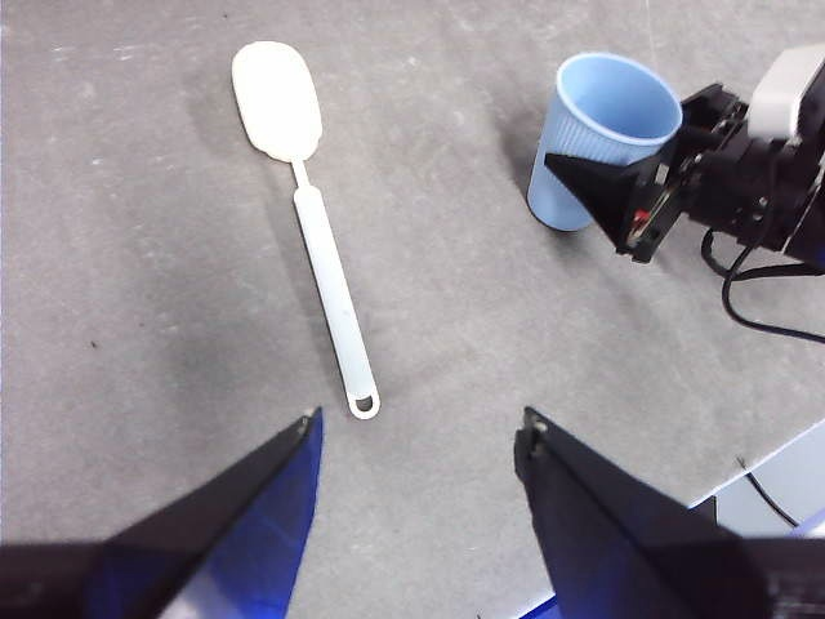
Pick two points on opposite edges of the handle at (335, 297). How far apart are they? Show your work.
Physical size ≈ 16.8 cm
Opposite edges: (304, 184), (368, 418)
Size in the image = √((368 − 304)² + (418 − 184)²) = 243 px
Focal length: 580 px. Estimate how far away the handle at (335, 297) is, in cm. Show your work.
Depth = focal length × physical size ÷ size in the image = 580 × 16.8 ÷ 243 = 40.1 cm
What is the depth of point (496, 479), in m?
0.37
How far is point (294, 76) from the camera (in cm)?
41.6
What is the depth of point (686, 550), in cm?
6.8
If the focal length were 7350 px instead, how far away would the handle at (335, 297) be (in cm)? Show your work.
Depth = focal length × physical size ÷ size in the image = 7350 × 16.8 ÷ 243 = 508.1 cm
